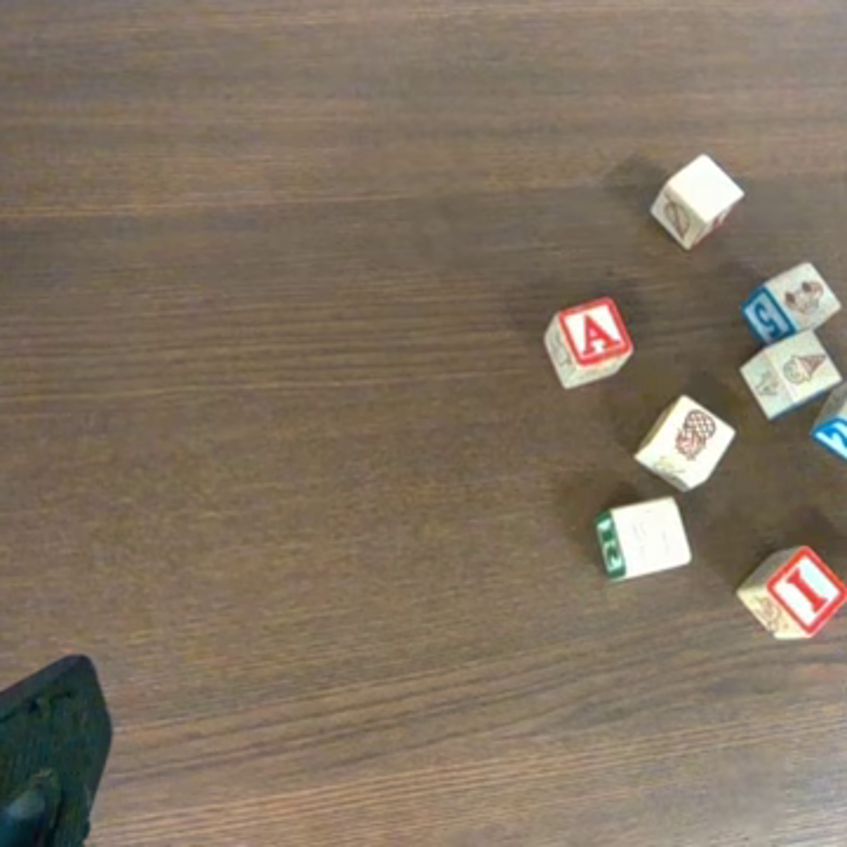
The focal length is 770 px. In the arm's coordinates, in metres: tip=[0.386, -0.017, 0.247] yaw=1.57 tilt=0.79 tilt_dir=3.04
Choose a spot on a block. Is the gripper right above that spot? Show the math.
Block: at (591, 337)
Where the gripper would land: (422, 687)
Offset right in the picture ≈ 0.074 m
Offset up in the picture ≈ 0.160 m
Picture right, in the arm's axes = (cos(yaw), sin(yaw)) = (cos(1.57), sin(1.57)) = (0.001, 1.000)
Picture up, in the arm's axes = (-sin(yaw), cos(yaw)) = (-1.000, 0.001)
Move = offset right × picture right + offset up × picture up = 0.074 × (0.001, 1.000) + 0.160 × (-1.000, 0.001) = (-0.160, 0.074) m
Goal = tip + move = (0.386, -0.017) + (-0.160, 0.074) = (0.226, 0.057) m
Distance to move = √((-0.160)² + 0.074²) = 0.176 m
Lined up (within 0.02 m)? 0.176 ≥ 0.02, so no
